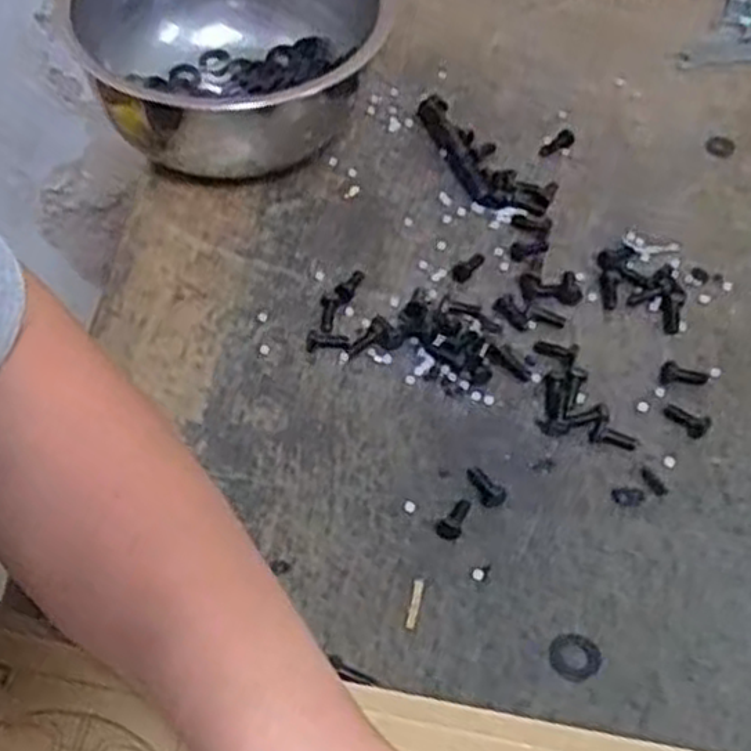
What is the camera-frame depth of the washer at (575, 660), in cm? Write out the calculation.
Edges: (548, 657), (602, 657)
True span across the line of sight ≈ 2.1 cm
Span in the image = 602 - 548 = 54 px
Focal length ≈ 950 px
Distance = focal length × true span / span in the image = 950 × 2.1 / 54 = 36.9 cm
